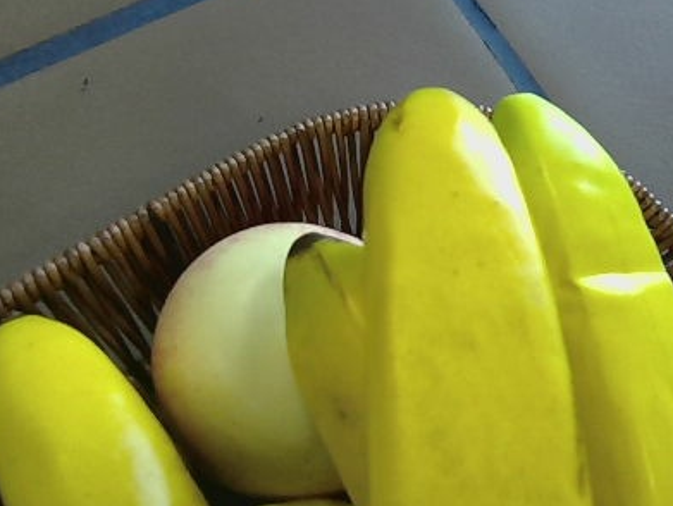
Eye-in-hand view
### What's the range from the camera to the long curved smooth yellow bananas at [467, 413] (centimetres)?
Close to 11.5 centimetres.

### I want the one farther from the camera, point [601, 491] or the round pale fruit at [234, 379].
My answer is the round pale fruit at [234, 379].

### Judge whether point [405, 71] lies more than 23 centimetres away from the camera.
yes

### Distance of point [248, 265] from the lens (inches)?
Somewhere near 8.5 inches.

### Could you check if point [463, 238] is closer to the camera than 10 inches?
yes

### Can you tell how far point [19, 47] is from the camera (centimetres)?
About 30.3 centimetres.

